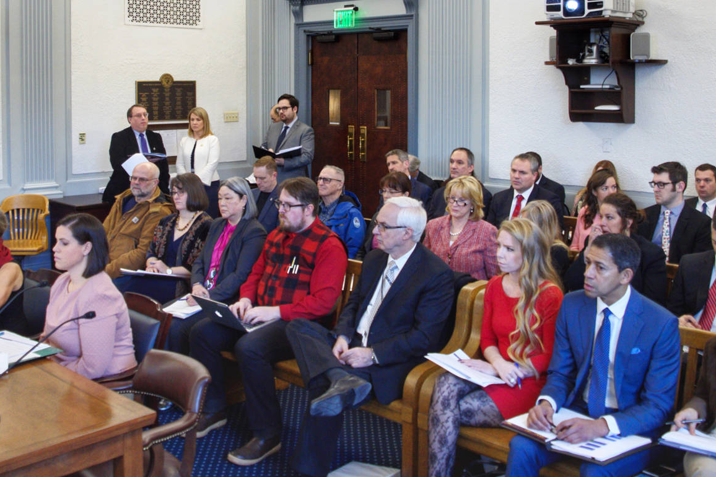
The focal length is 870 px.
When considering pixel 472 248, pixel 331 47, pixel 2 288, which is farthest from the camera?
pixel 331 47

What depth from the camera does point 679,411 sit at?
131 inches

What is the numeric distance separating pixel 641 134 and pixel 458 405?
12.0 feet

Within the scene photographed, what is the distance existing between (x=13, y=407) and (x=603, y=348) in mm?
2037

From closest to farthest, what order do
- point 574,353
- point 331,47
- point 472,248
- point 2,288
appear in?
point 574,353 → point 2,288 → point 472,248 → point 331,47

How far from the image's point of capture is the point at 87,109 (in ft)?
27.1

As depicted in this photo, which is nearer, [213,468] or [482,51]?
[213,468]

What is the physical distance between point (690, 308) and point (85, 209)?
543 centimetres

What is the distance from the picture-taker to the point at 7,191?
7.83 m

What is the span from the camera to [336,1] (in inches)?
342

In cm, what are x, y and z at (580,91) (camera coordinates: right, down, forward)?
(172, -114, 653)

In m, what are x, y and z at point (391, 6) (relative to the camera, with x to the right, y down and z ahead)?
(0.32, -2.22, 8.13)

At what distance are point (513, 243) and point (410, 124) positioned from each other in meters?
4.66

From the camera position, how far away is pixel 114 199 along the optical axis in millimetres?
7765

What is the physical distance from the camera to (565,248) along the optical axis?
4981 mm

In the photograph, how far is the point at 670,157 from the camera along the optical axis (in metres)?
6.21

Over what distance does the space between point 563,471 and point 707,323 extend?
128cm

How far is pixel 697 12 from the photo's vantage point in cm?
594

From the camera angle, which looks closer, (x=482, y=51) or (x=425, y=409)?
(x=425, y=409)

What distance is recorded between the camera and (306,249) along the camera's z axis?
4.50 m

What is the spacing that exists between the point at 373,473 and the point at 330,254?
1110 mm

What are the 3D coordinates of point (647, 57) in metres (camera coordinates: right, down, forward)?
(2.12, -1.32, 6.14)

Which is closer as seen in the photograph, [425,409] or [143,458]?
[143,458]
